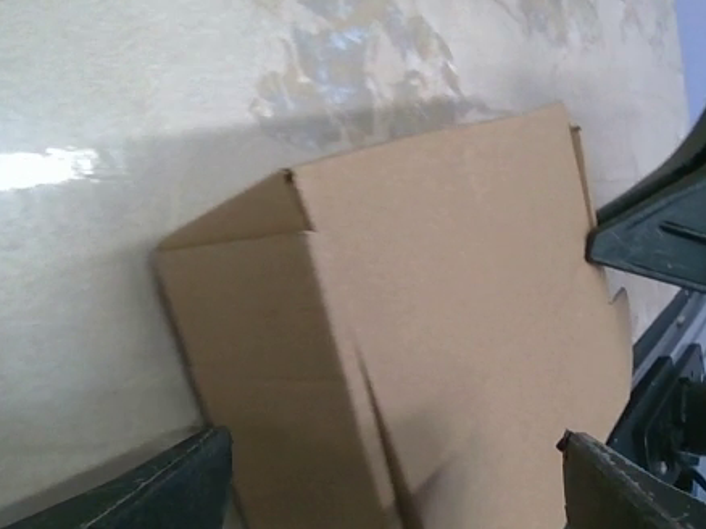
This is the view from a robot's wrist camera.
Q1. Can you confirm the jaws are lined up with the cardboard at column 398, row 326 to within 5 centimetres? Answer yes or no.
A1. Yes.

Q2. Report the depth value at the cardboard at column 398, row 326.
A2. About 14.7 centimetres.

